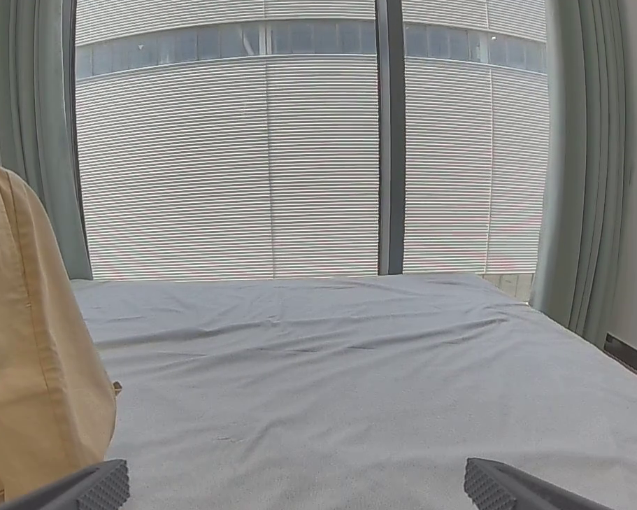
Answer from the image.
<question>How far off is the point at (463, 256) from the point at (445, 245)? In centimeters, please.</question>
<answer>Around 10.2 cm.</answer>
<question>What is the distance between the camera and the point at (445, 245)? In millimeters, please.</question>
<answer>Around 1560 mm.</answer>
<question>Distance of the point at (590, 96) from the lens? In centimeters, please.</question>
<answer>Around 132.4 cm.</answer>
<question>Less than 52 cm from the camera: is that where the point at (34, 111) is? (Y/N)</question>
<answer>N.</answer>
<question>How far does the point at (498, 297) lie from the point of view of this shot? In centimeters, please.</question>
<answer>Around 120.2 cm.</answer>
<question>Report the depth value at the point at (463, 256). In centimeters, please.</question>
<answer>Around 157.4 cm.</answer>
